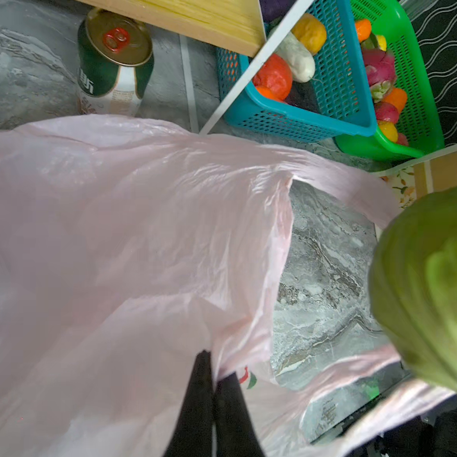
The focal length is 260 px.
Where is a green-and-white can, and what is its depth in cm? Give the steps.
Pixel: (115, 46)
Edge pixels: (79, 62), (153, 62)
Size in pixels = 153 - 79 = 74 px
Physical size ≈ 6.1 cm
Depth = focal length * physical size / size in pixels = 260 * 6.1 / 74 = 21.4 cm
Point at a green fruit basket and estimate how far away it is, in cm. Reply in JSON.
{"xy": [420, 125], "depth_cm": 58.7}
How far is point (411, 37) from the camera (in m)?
0.61
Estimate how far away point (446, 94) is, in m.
0.58
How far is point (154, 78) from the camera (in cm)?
36.2
